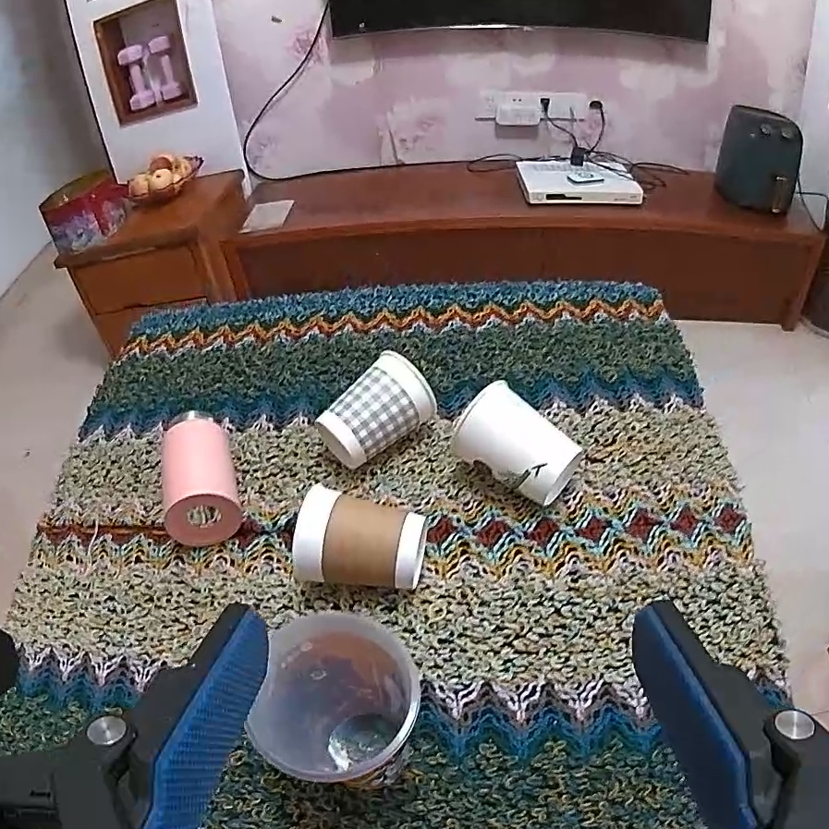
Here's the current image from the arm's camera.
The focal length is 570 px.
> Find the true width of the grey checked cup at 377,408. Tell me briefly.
Maybe 6.1 centimeters.
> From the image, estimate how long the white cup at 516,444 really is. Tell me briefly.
Roughly 9.4 centimeters at its longest.
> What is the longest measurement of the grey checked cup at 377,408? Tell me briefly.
Somewhere around 9.6 centimeters.
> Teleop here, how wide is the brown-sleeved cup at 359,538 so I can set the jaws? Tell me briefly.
Looks like 6.1 centimeters.
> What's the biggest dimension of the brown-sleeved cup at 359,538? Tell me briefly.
8.8 centimeters or so.
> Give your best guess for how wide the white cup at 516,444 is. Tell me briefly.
About 5.9 centimeters, judging by the image.
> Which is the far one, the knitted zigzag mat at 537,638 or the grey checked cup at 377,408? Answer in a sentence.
The grey checked cup is further.
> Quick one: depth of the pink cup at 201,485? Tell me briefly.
About 40.6 centimeters from the camera.
